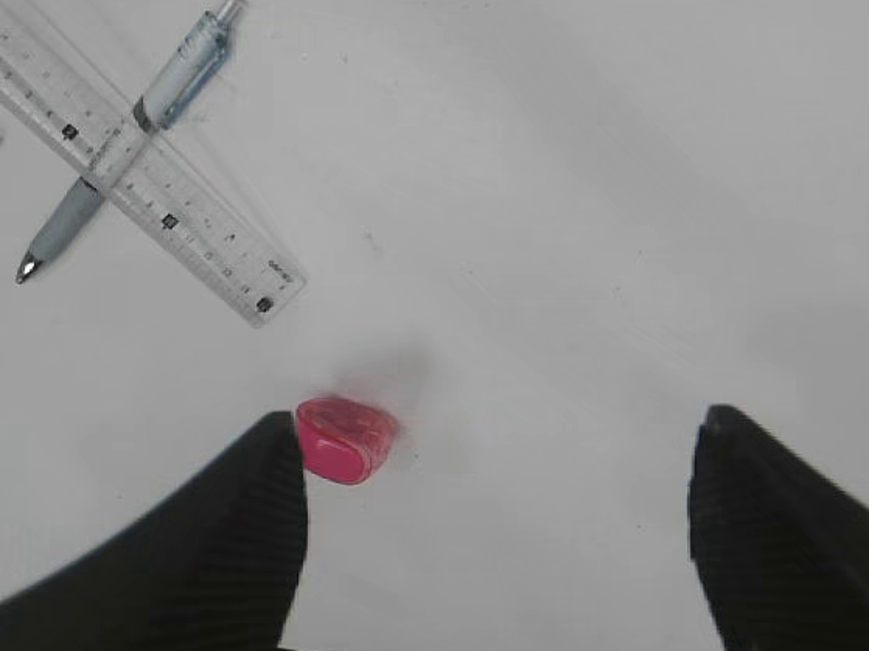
Q: Is the pointing axis of your fingers within 4.9 cm of the pen?
A: No.
Q: What forward advance puts the fingertips level with the pen? Round it.
A: Around 21 cm.
Q: How far left/right must the TCP travel to sit in line with the ruler? Round it.
A: 15 cm to the left.
Q: if the hand moves 8 cm straight ahead, does it still fall short of the ruler
A: Yes.
